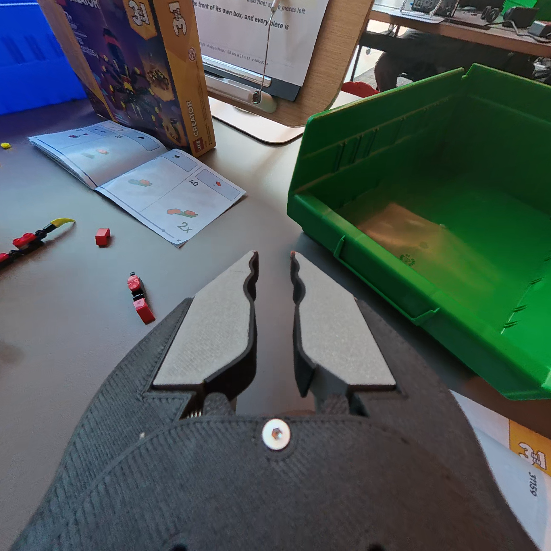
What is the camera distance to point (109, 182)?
255 mm

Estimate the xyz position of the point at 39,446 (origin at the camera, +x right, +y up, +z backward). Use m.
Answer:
(-0.134, -0.097, -0.131)

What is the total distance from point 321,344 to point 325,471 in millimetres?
35

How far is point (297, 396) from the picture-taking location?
0.155 metres

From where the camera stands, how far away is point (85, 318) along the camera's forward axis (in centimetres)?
17.4

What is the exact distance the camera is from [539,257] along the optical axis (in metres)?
0.242

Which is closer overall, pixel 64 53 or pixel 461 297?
pixel 461 297

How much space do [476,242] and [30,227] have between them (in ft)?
1.471

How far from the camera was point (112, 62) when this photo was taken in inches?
10.05

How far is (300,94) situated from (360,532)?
12.43 inches

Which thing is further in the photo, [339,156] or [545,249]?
[545,249]

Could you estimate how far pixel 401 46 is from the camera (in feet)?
3.878

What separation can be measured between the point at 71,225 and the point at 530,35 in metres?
1.740

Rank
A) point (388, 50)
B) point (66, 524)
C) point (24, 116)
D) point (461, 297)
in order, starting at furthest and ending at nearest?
1. point (388, 50)
2. point (24, 116)
3. point (461, 297)
4. point (66, 524)

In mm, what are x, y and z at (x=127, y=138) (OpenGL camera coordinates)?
(-188, 175, -294)

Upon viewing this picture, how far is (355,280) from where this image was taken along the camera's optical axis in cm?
21.2

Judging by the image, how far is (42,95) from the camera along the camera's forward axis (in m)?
0.337

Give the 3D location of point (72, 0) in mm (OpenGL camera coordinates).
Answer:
(-199, 270, -227)

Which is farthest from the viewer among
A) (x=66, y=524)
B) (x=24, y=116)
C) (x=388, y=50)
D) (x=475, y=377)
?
(x=388, y=50)

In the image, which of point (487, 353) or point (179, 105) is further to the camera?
point (179, 105)

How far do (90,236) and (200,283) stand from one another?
12.1 centimetres

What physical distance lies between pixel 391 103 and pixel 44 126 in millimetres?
443

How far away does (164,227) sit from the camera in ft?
0.754
